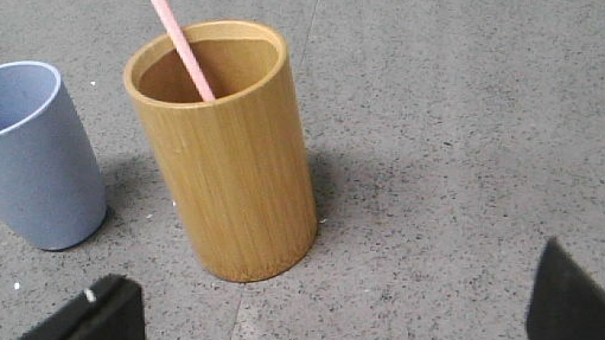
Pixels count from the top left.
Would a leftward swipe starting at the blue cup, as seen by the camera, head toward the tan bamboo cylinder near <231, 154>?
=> no
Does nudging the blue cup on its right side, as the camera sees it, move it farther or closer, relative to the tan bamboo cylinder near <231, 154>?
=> farther
